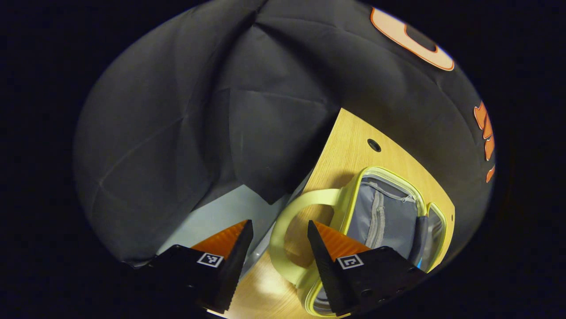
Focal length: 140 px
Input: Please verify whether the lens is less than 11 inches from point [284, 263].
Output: Yes.
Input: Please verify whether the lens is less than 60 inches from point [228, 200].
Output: Yes.
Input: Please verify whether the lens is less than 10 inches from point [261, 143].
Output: No.
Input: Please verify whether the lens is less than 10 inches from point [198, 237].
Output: No.
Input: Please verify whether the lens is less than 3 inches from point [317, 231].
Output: No.
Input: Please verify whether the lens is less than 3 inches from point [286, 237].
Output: No.
